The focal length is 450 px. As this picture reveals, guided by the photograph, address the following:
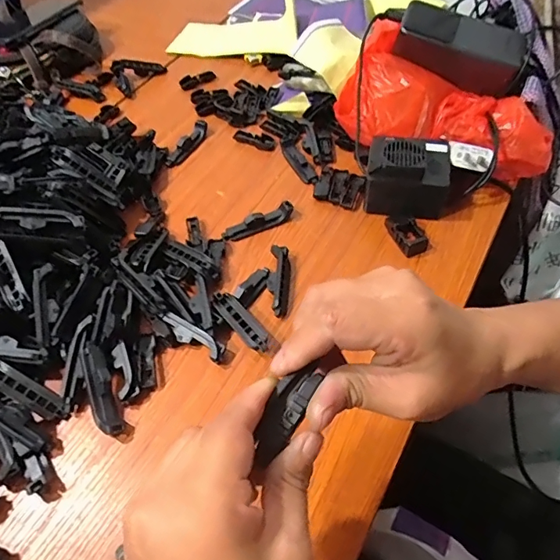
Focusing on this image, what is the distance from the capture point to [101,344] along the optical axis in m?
0.367

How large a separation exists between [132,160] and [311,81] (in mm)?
242

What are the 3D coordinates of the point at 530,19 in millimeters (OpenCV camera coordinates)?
(275, -286, 491)

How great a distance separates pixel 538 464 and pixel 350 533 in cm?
45.1

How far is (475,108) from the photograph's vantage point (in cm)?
47.0

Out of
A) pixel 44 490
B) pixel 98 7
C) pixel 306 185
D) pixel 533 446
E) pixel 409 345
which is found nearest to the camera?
pixel 409 345

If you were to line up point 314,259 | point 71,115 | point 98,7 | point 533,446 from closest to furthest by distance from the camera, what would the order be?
point 314,259, point 71,115, point 533,446, point 98,7

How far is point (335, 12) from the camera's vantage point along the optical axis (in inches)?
26.98

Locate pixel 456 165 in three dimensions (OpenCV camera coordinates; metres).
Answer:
(0.175, -0.114, 0.445)

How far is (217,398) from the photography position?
13.92 inches

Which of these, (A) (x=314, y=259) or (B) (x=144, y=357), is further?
(A) (x=314, y=259)

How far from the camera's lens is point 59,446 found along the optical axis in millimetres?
339

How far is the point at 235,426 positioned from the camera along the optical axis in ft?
0.596

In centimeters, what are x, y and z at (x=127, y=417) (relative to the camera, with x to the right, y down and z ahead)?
(-11.9, 10.7, 34.8)

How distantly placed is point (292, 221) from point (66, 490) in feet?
0.992

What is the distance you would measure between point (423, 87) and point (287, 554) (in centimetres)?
45.5

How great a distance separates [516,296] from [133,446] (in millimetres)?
516

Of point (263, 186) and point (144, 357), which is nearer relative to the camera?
point (144, 357)

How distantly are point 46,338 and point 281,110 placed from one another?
14.77 inches

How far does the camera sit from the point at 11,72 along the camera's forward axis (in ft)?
2.033

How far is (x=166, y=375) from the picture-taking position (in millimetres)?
368

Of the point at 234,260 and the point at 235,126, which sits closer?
the point at 234,260

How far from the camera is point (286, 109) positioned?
1.815 feet
